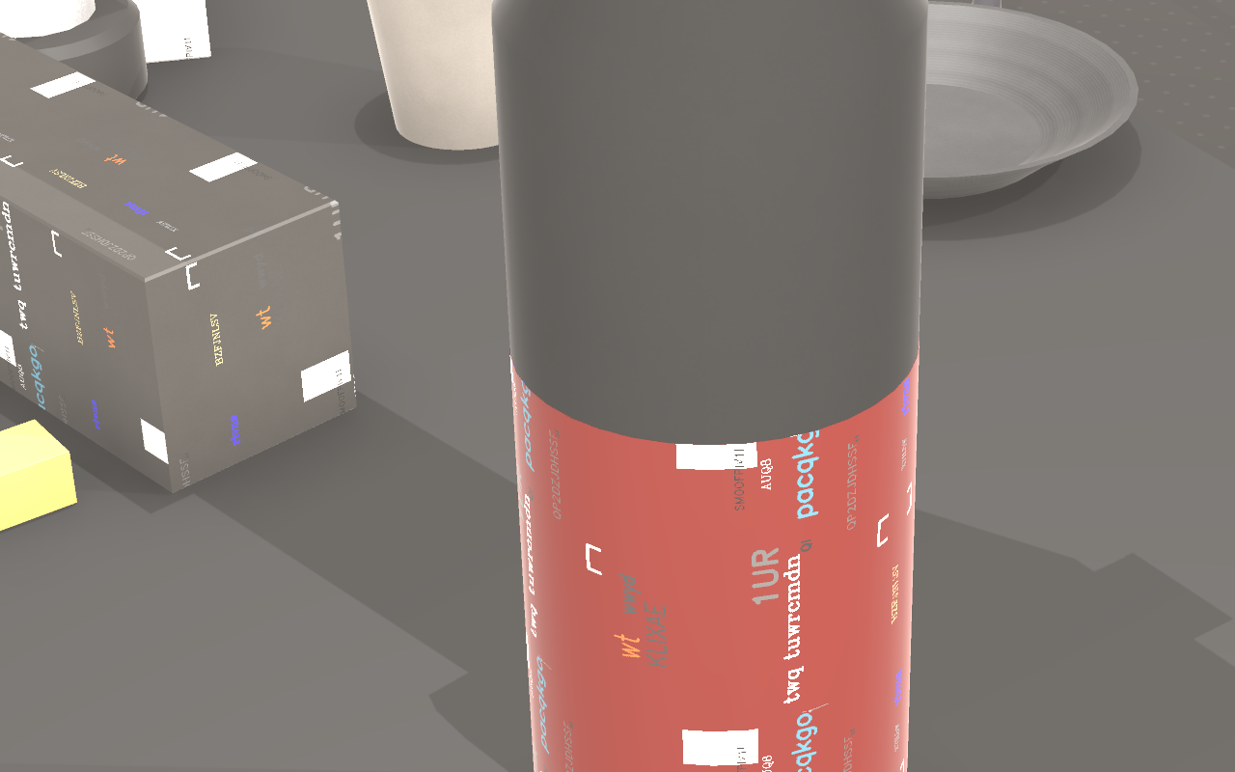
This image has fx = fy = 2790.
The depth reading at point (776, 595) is 58.4 cm.
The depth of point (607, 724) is 60.9 cm.
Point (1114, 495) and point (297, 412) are 25.1 cm apart.
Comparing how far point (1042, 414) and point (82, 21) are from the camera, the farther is point (82, 21).
